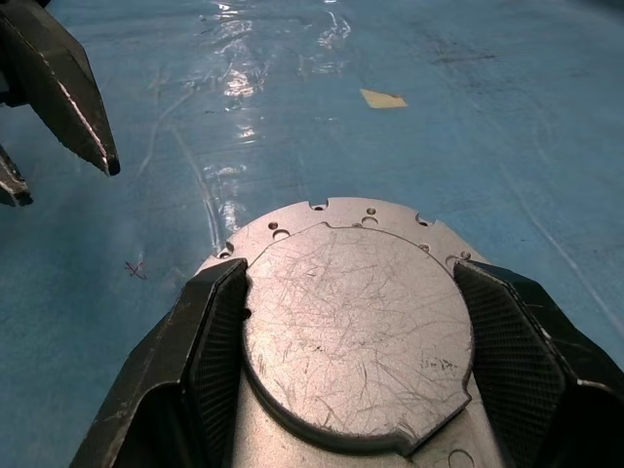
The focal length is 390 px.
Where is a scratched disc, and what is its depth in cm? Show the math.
Position in the image: (358, 336)
Edges: (244, 331), (472, 346)
Apparent size = sqrt((472 - 244)**2 + (346 - 331)**2) = 228 px
Real size ~ 5.0 cm
Depth = focal length * real size / apparent size = 390 * 5.0 / 228 = 8.6 cm
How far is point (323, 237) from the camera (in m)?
0.106
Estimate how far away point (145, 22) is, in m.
0.364
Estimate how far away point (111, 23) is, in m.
0.361
